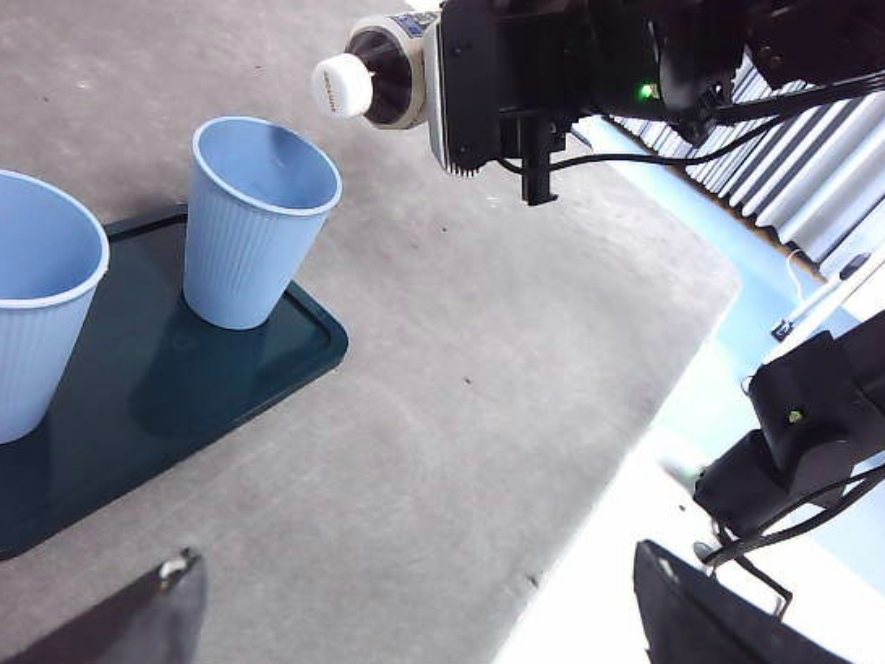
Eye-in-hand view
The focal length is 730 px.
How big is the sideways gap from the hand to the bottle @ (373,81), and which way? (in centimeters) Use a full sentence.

The arm's lateral step to align the jaws with the bottle @ (373,81) is 2.5 centimeters left.

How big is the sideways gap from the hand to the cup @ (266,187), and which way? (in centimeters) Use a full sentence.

The arm's lateral step to align the jaws with the cup @ (266,187) is 9.7 centimeters left.

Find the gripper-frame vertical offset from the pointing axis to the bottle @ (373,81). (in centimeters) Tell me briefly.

You'd move 8.7 centimeters up.

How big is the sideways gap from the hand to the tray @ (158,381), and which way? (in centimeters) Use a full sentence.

The arm's lateral step to align the jaws with the tray @ (158,381) is 15.0 centimeters left.

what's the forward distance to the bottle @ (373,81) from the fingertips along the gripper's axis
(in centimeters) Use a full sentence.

Along where the gripper points, the separation between its tips and the bottle @ (373,81) is 30.6 centimeters.

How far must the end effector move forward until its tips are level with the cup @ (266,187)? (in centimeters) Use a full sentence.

Along the tool axis, the cup @ (266,187) sits beyond the tool tip by 36.9 centimeters.

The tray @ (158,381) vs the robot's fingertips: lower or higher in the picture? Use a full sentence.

The tray @ (158,381) is higher in the picture.

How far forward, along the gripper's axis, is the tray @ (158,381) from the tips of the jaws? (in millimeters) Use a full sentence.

The axial distance from the jaws to the tray @ (158,381) is 288 millimeters.

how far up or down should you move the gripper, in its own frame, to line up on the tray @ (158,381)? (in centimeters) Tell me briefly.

It's 7.1 centimeters down.

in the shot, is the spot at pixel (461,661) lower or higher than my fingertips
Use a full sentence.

In the shot, the spot at pixel (461,661) appears lower than the fingertips.

